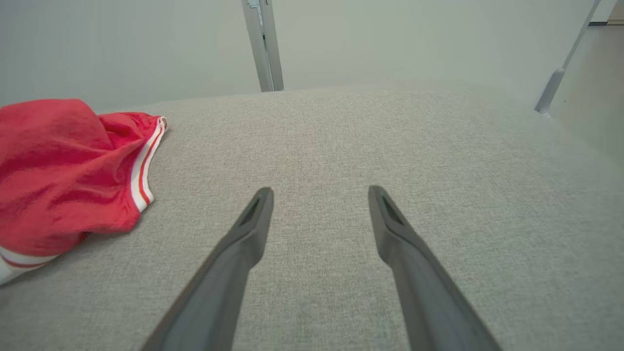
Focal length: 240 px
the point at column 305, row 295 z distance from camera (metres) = 0.150
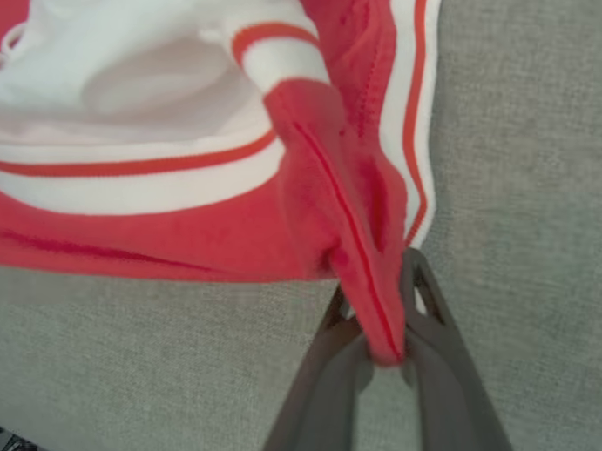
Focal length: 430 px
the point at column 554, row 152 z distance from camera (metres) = 0.118
